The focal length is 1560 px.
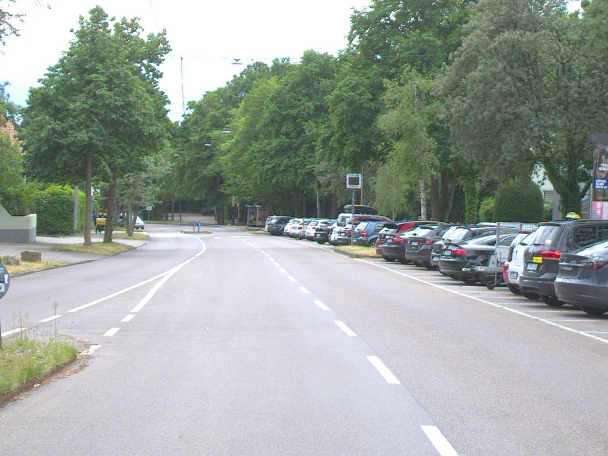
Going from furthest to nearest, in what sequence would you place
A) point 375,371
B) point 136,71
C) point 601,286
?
1. point 136,71
2. point 601,286
3. point 375,371

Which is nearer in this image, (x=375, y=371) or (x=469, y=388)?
(x=469, y=388)

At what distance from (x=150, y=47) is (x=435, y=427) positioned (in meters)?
61.4

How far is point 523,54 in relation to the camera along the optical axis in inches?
1912

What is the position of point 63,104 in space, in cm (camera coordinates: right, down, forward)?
(-955, -489, 6253)

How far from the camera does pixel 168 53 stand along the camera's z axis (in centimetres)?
7271

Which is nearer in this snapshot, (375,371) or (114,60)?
(375,371)

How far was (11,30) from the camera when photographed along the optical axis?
102 ft

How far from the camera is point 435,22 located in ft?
252

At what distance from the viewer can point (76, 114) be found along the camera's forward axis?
62.4m

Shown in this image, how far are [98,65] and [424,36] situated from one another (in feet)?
59.3

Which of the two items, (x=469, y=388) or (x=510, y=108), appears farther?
(x=510, y=108)

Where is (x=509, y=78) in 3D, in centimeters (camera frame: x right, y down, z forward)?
(642, -465, 4871)

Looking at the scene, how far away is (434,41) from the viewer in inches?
2914

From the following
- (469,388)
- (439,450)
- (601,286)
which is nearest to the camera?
(439,450)

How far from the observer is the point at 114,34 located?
62.6 meters

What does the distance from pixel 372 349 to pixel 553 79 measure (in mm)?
34954

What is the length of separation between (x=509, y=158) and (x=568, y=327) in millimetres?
29103

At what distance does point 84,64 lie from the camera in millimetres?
63143

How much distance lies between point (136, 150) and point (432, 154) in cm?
1239

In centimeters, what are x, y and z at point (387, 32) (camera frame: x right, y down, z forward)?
(409, -951, 7649)

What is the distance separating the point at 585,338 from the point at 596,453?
439 inches

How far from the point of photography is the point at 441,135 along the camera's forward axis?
65.2 m
